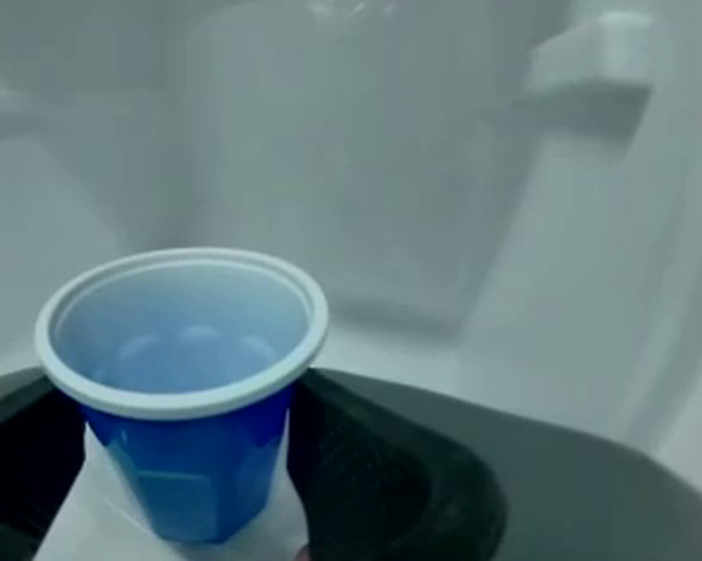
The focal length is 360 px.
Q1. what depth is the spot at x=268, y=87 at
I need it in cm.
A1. 18.5 centimetres

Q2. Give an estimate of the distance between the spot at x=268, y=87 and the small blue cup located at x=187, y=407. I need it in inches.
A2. 7.2 inches

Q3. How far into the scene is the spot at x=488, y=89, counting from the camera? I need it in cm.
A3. 17.6 centimetres

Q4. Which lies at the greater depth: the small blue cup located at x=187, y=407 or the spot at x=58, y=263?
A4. the spot at x=58, y=263

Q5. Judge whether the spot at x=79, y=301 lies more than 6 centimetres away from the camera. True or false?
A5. true

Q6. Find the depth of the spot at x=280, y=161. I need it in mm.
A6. 206 millimetres

